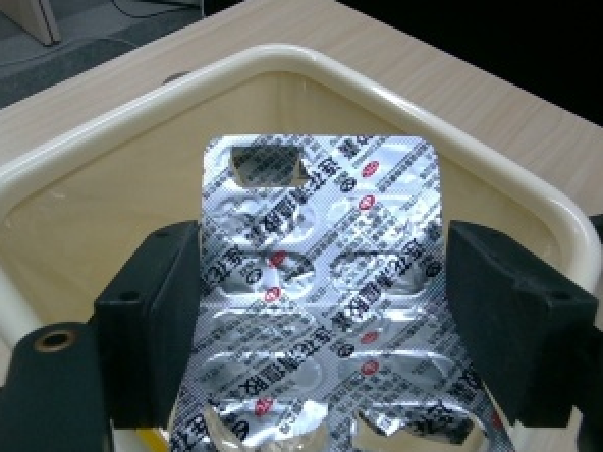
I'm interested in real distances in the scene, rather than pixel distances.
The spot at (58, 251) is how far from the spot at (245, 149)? 0.088 m
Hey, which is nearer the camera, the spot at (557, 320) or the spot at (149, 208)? the spot at (557, 320)
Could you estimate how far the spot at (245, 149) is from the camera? 0.118 m
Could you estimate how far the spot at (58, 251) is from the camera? 0.157 m
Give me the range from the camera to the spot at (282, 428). 0.080 m
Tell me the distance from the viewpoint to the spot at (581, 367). 0.071 m
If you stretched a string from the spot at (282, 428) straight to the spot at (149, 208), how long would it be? 0.132 m
